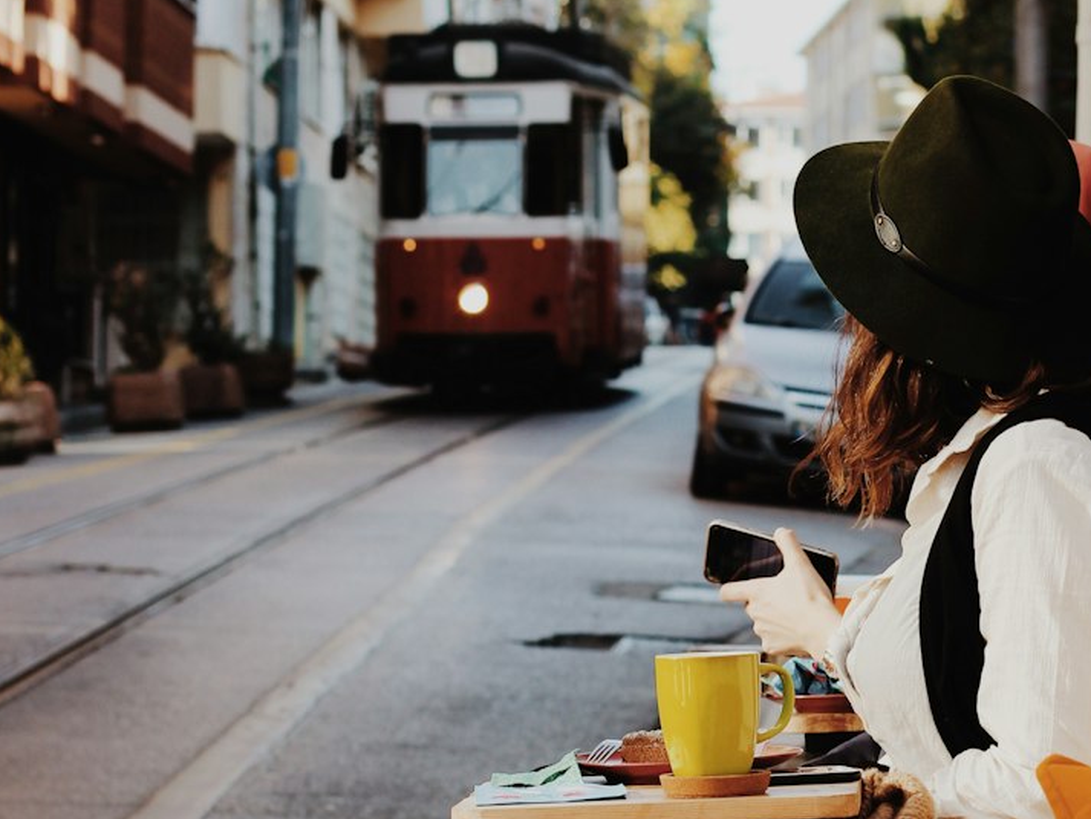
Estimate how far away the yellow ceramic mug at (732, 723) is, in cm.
315.0
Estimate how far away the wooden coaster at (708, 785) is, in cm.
310.5
